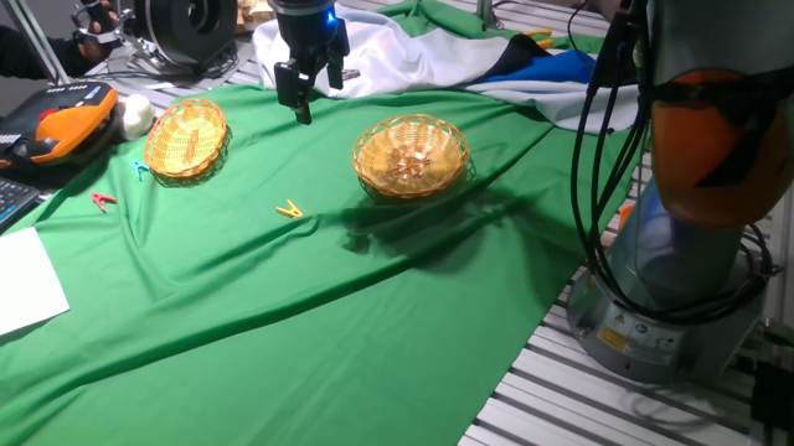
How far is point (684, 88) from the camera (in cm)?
48.1
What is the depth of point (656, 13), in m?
0.487
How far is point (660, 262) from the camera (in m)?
0.659
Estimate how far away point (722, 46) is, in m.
0.454
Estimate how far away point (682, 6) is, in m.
0.463
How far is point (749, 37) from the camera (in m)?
0.444
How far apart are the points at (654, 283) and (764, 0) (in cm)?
33.2
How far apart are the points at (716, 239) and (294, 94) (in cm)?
51.4
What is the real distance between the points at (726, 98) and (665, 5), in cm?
9.2
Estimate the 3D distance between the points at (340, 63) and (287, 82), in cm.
12.1
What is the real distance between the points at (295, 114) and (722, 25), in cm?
52.4
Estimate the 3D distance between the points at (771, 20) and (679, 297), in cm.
32.9
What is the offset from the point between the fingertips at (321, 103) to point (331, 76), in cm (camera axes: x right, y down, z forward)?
1.3, -4.3, 1.2
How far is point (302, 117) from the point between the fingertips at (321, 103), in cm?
5.9
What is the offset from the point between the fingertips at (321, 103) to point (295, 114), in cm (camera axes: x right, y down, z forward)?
-3.0, 2.5, -4.5
